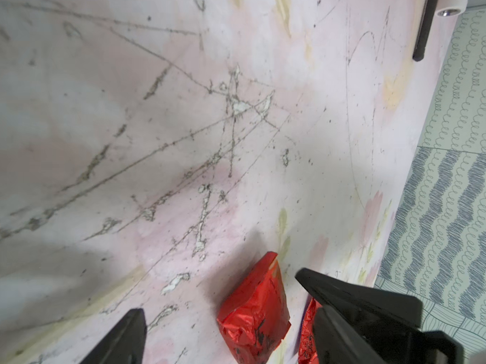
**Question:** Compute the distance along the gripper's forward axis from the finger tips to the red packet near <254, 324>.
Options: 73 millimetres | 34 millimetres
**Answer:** 34 millimetres

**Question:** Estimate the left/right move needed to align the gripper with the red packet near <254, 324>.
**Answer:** 15 millimetres to the right

